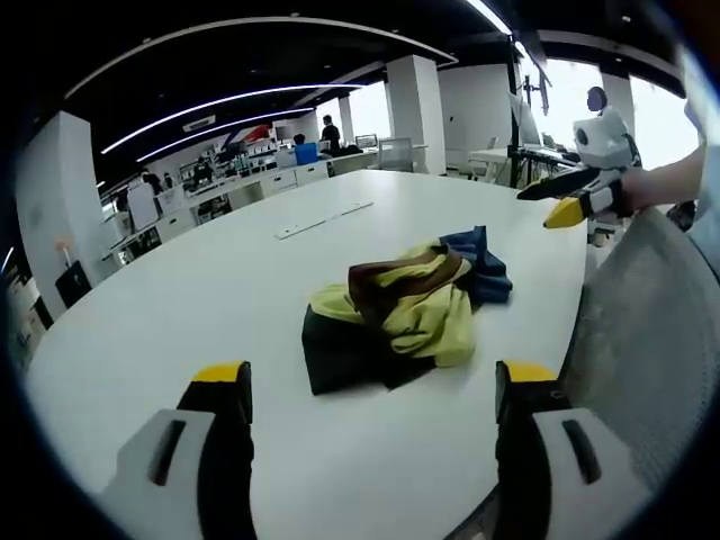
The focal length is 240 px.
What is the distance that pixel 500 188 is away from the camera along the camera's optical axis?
701 millimetres

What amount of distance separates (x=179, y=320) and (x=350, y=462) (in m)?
0.383

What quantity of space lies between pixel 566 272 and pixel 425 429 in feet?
1.072

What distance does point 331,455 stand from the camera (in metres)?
0.142

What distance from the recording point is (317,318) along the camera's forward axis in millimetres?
230

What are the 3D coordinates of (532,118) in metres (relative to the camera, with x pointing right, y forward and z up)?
(0.787, 0.787, 0.710)

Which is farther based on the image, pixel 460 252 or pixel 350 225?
pixel 350 225

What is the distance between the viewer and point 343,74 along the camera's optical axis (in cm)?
402.3

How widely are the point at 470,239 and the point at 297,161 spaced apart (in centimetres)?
267.2

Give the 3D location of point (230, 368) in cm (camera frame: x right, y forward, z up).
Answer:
(-6.5, 8.8, -4.8)

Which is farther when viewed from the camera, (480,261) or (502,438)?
(480,261)

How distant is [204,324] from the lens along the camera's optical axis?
0.988 ft

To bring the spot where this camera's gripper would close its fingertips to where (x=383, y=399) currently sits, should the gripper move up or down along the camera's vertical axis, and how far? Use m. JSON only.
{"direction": "down", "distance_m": 0.069}

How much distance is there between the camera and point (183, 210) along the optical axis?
1.672 meters

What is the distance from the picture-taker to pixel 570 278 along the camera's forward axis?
0.274 metres

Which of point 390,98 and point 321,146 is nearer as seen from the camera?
point 321,146

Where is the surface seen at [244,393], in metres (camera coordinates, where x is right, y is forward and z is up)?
(-0.054, 0.081, -0.055)

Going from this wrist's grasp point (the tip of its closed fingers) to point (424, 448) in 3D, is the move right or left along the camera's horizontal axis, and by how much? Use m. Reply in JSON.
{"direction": "right", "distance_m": 0.044}

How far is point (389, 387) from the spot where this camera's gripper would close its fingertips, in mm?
96

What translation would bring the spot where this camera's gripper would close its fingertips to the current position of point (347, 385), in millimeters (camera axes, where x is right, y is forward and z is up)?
(-20, 79, -63)

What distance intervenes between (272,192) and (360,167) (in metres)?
1.224

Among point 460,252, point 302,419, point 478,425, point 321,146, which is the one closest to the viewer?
point 478,425

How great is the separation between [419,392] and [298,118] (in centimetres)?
769.0

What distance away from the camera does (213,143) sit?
192.08 inches

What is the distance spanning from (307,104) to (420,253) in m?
7.422

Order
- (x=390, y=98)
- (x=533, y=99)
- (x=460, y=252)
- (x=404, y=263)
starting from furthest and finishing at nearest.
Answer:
(x=390, y=98) → (x=533, y=99) → (x=460, y=252) → (x=404, y=263)

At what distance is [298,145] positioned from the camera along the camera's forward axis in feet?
7.899
